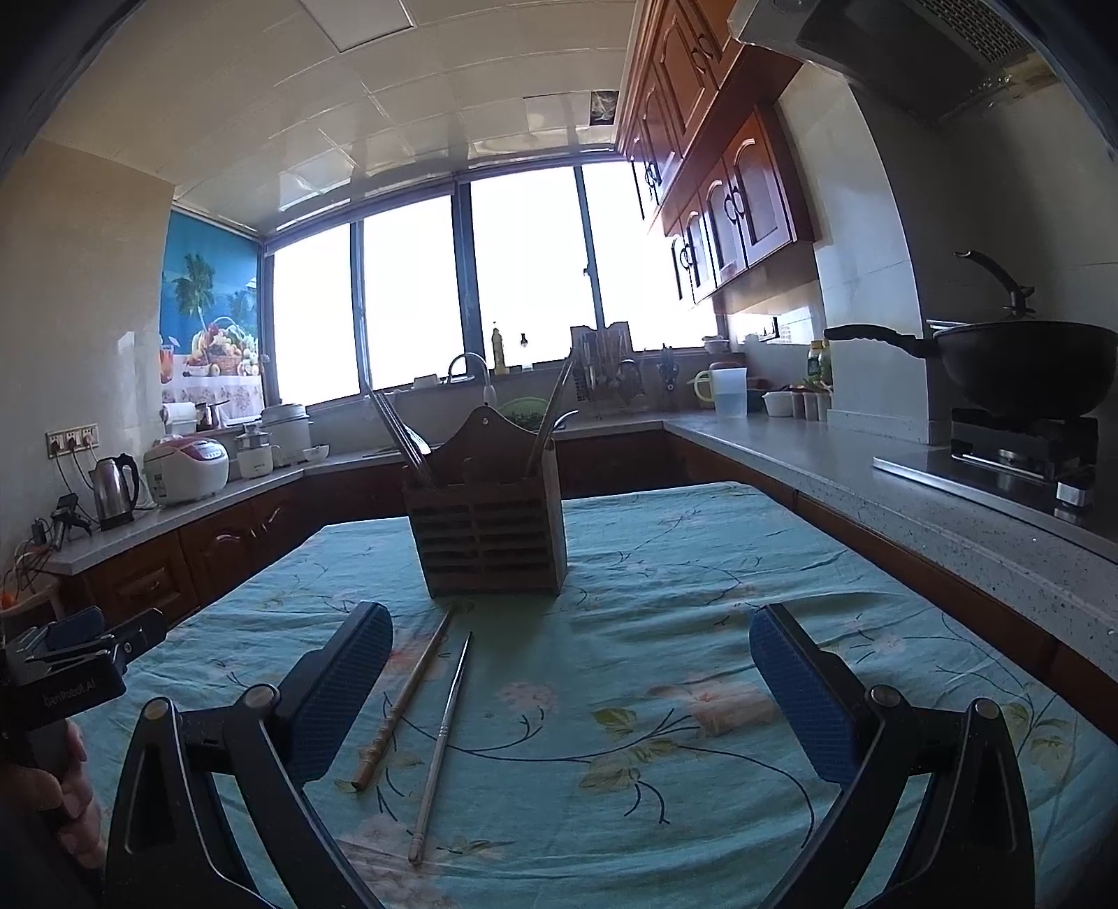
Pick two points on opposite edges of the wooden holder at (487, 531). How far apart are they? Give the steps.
Actual size: about 19.0 cm
Edges: (472, 411), (492, 591)
Apparent size = sqrt((492 - 472)^2 + (591 - 411)^2) = 181 px
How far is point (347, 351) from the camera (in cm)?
213.8
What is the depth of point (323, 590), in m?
0.454
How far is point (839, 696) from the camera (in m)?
0.062
